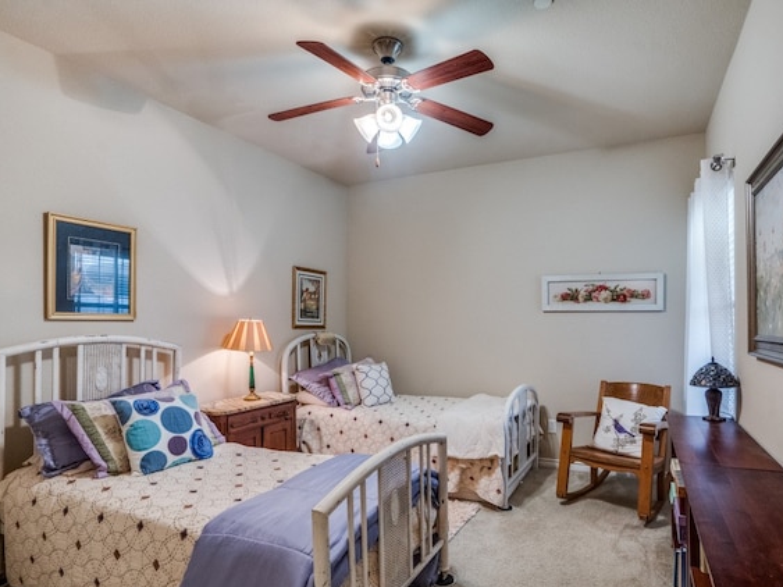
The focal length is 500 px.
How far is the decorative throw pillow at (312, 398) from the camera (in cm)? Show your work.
Opposite edges: (297, 401), (330, 404)
Physical size ≈ 26.4 cm
Apparent size = √((330 - 297)² + (404 - 401)²) = 33 px
Distance from the camera = focal length · physical size / apparent size = 500 · 26.4 / 33 = 400.0 cm
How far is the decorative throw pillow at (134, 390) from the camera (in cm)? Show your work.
Opposite edges: (108, 396), (160, 386)
Physical size ≈ 29.9 cm
Apparent size = √((160 - 108)² + (396 - 386)²) = 53 px
Distance from the camera = focal length · physical size / apparent size = 500 · 29.9 / 53 = 282.1 cm
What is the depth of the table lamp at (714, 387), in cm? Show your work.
Opposite edges: (735, 376), (703, 419)
Physical size ≈ 25.8 cm
Apparent size = √((735 - 703)² + (419 - 376)²) = 54 px
Distance from the camera = focal length · physical size / apparent size = 500 · 25.8 / 54 = 238.9 cm
